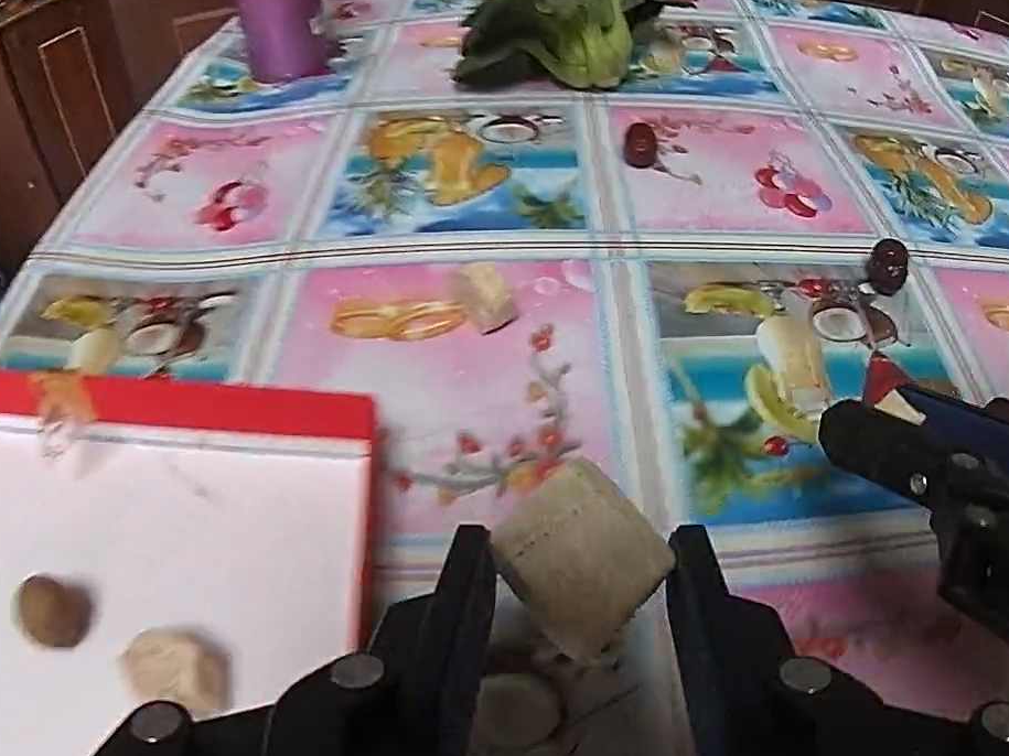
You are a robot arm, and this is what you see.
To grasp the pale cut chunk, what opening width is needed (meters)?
0.025

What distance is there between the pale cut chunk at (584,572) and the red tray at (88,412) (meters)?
0.186

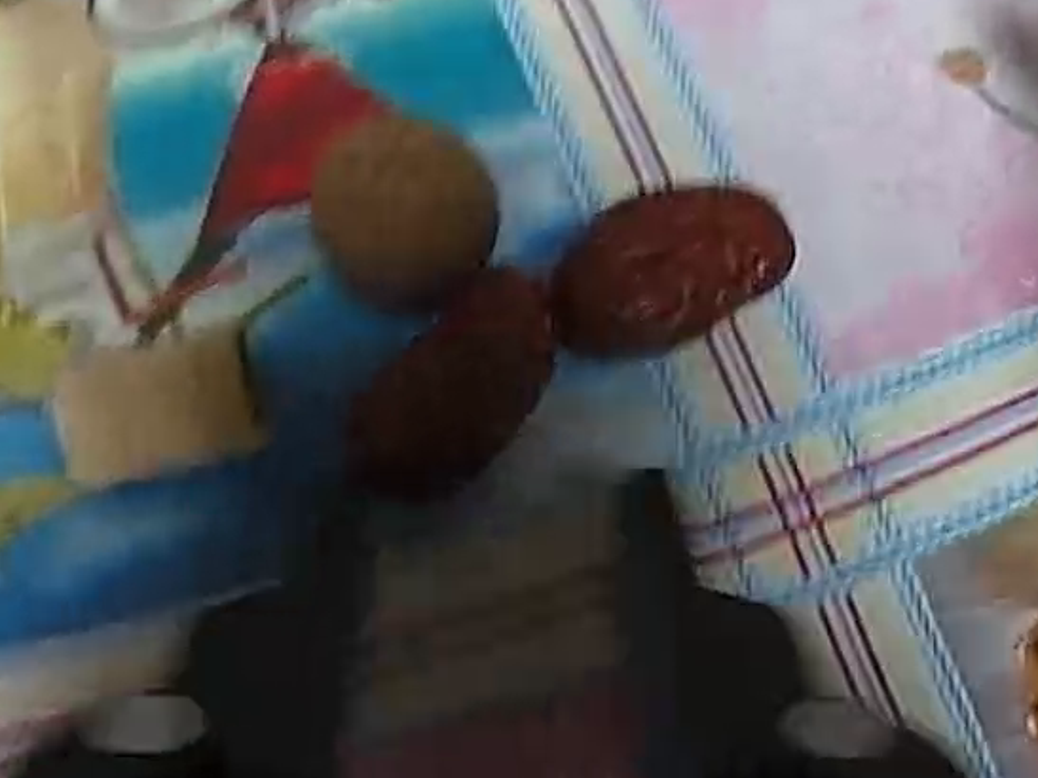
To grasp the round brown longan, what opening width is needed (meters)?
0.022

